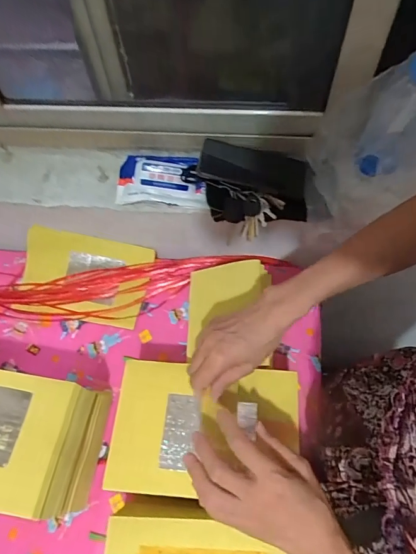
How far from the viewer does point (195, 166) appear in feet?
2.114

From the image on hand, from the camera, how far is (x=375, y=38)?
1.774ft

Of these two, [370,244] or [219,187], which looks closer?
[370,244]

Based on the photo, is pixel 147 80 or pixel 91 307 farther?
pixel 147 80

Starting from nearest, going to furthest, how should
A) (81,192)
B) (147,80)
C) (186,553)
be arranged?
(186,553) < (81,192) < (147,80)

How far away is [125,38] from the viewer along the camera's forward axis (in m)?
1.276

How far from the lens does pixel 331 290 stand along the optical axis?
40.7cm

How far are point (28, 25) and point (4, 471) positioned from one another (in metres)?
0.664

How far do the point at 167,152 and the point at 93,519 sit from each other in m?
0.581

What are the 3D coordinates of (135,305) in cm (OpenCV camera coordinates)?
(-13.1, 5.2, 69.2)

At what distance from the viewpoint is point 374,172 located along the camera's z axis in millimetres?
530

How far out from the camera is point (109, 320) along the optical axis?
2.234 ft

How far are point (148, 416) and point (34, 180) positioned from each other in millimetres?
452

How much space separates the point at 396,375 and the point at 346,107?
32.9 cm

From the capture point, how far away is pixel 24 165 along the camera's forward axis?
0.691 meters

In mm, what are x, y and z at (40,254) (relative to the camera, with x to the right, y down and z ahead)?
(-319, -42, 723)

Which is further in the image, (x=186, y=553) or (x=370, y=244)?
(x=186, y=553)

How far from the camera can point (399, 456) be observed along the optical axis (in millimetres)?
297

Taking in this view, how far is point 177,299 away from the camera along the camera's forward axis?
68.9 cm

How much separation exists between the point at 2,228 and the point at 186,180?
0.375 meters

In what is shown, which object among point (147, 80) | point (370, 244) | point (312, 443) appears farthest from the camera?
point (147, 80)

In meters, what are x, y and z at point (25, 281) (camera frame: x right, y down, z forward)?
(-0.347, 0.009, 0.723)

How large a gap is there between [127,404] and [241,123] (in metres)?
0.448
